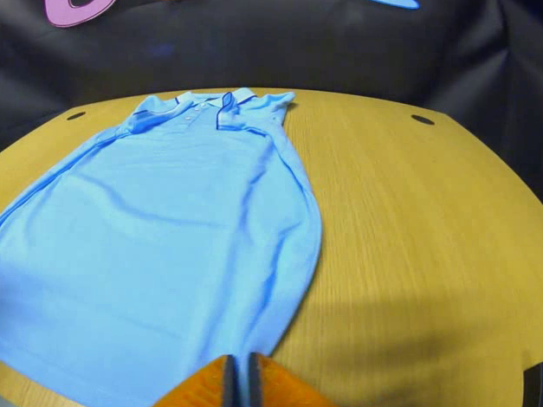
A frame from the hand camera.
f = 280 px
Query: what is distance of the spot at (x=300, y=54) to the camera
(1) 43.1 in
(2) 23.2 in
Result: 2
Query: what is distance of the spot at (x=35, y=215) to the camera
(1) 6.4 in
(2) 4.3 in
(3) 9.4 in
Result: 3
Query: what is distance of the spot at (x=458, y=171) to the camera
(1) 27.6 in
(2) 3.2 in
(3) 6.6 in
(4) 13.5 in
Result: 4
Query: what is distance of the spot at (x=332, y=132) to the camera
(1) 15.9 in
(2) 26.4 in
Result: 1
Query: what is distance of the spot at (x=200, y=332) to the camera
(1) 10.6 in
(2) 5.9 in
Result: 2
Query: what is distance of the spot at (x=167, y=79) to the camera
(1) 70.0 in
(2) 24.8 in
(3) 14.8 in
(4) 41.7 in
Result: 2
